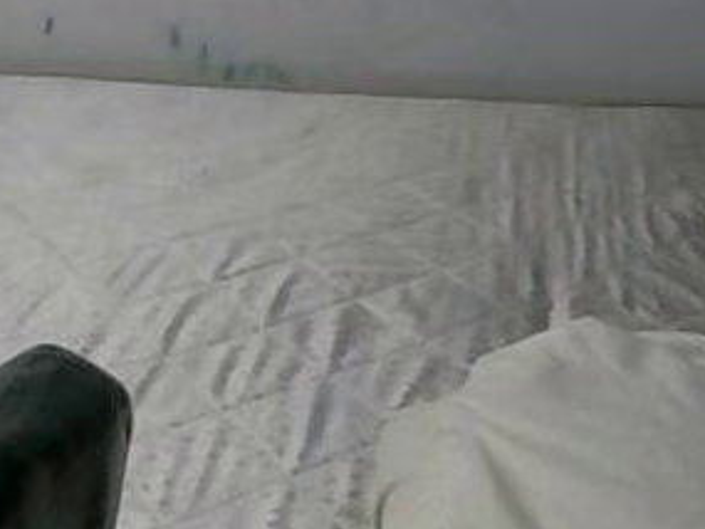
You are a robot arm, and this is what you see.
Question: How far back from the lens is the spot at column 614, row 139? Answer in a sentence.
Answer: The distance from the camera to the spot at column 614, row 139 is 1183 mm.

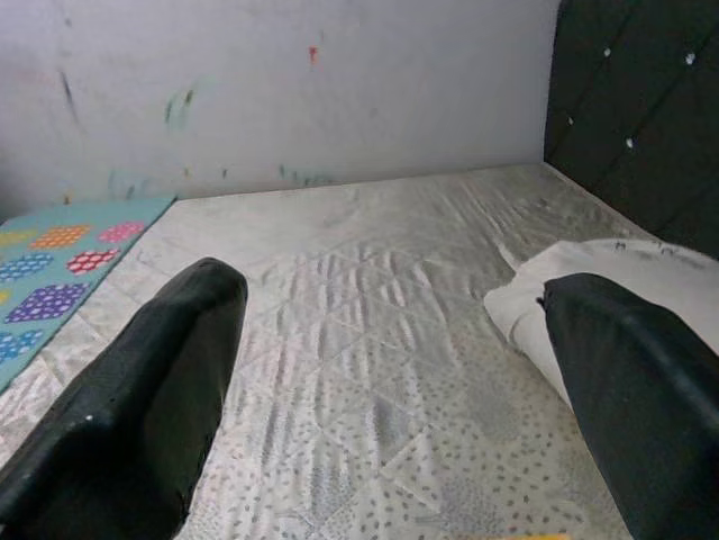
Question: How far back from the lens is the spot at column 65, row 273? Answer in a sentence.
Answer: The distance from the camera to the spot at column 65, row 273 is 1063 mm.

